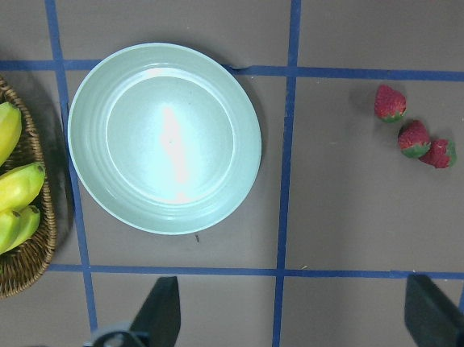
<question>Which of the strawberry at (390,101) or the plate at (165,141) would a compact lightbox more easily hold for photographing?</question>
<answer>The strawberry</answer>
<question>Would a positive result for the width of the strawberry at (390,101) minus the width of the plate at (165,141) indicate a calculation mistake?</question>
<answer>Yes</answer>
